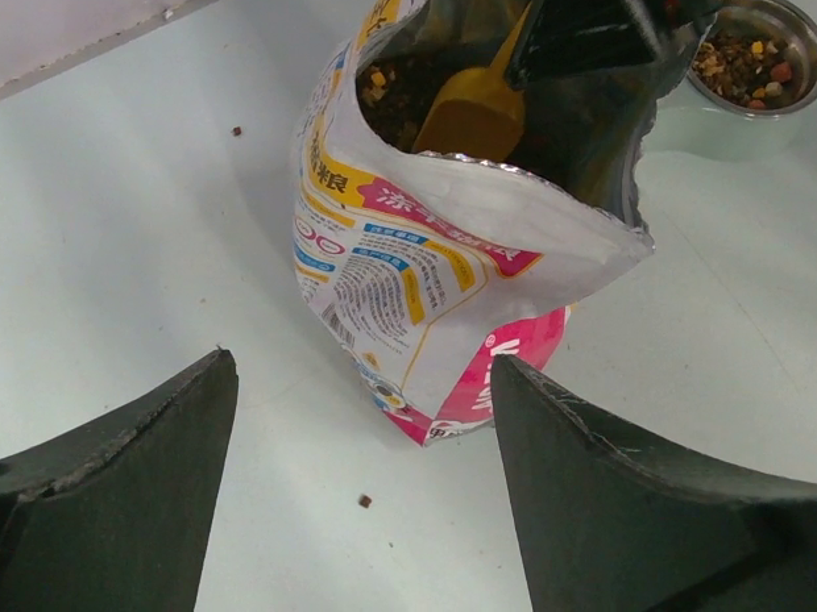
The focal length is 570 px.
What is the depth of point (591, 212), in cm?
21.6
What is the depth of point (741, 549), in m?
0.051
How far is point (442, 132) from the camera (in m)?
0.364
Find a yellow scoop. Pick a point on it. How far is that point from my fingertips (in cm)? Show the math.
Where the fingertips would meet: at (357, 365), depth ≈ 14.9 cm
Yellow scoop: at (472, 128), depth ≈ 34.9 cm
Ahead = object depth - fingertip depth = 34.9 - 14.9 = 20.0 cm
Right of the fingertips ≈ 6.8 cm
Down from the fingertips ≈ -12.2 cm
Total distance = √(ahead² + right² + down²) = √(20.0² + 6.8² + (-12.2)²) = 24.4 cm
